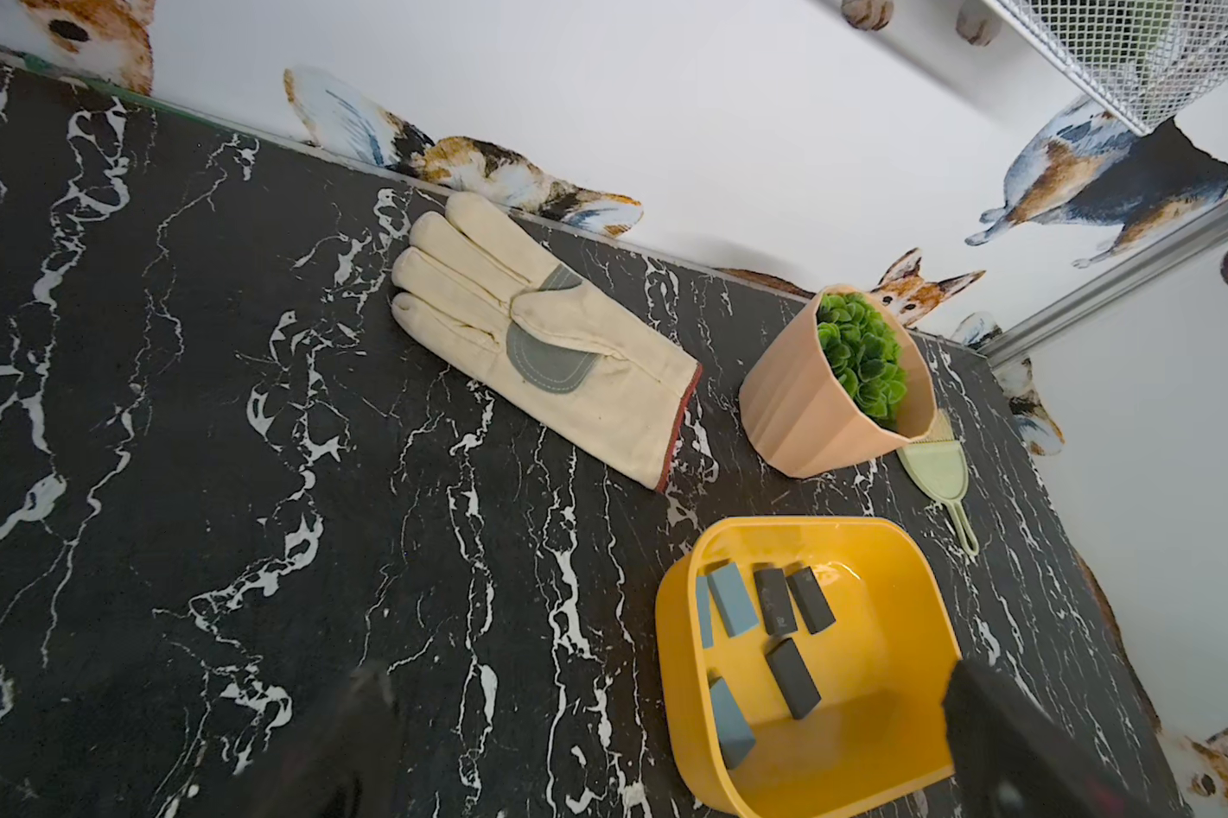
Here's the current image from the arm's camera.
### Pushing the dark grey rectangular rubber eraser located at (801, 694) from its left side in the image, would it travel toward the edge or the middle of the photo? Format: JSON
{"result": "the edge"}

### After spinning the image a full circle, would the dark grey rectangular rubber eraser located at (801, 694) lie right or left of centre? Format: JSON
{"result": "right"}

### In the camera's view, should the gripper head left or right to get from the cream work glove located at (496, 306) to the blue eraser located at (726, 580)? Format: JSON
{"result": "right"}

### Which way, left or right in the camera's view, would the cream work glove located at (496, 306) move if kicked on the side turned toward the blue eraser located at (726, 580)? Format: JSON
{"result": "left"}

